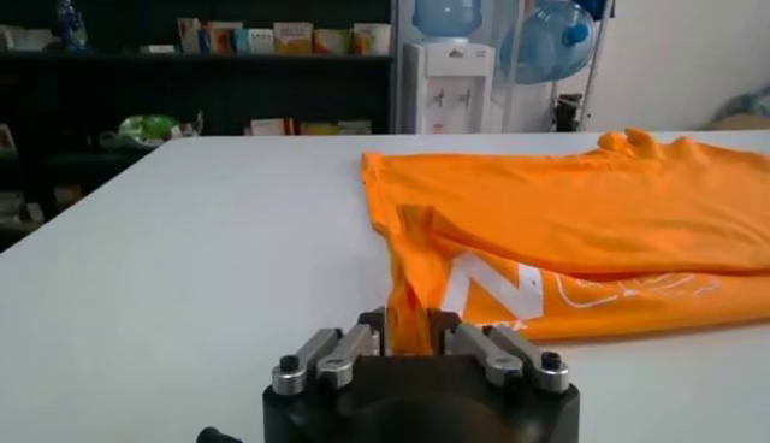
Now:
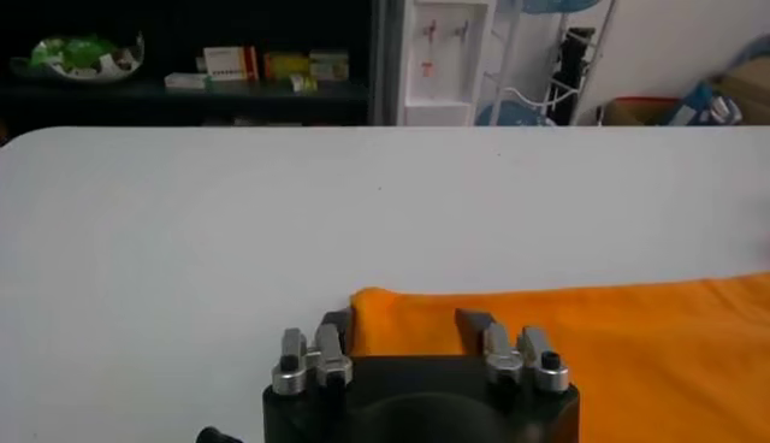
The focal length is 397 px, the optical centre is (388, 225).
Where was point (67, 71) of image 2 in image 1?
[143, 140]
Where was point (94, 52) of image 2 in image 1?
[166, 125]
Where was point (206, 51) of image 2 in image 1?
[253, 122]
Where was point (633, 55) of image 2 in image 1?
[620, 116]
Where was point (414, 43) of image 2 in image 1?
[426, 108]
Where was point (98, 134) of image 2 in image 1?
[215, 139]
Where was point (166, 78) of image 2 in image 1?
hidden
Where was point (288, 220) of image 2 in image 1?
[349, 170]
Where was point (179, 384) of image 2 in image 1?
[301, 221]
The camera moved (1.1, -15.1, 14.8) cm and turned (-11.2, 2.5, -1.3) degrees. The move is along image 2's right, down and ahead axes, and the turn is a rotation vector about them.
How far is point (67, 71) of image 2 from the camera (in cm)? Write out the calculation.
Match in image 1: (143, 140)
Lens distortion: small
Corrected for the turn = (143, 140) rotated by (11.2, -2.5, 1.3) degrees = (104, 44)
Parallax in x = 104 - 67 = 37 px
Pixels from centre = 104 - 388 = -284 px
Depth = (focal length * move right - pixels from centre * move ahead) / parallax = (397 * 1.1 - (-284) * 14.8) / 37 = (436.7 - (-4203.2)) / 37 = 4639.9 / 37 = 125.4 cm
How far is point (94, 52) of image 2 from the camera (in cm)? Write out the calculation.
Match in image 1: (166, 125)
Lens distortion: small
Corrected for the turn = (166, 125) rotated by (11.2, -2.5, 1.3) degrees = (128, 27)
Parallax in x = 128 - 94 = 34 px
Pixels from centre = 128 - 388 = -260 px
Depth = (focal length * move right - pixels from centre * move ahead) / parallax = (397 * 1.1 - (-260) * 14.8) / 34 = (436.7 - (-3848)) / 34 = 4284.7 / 34 = 126.0 cm
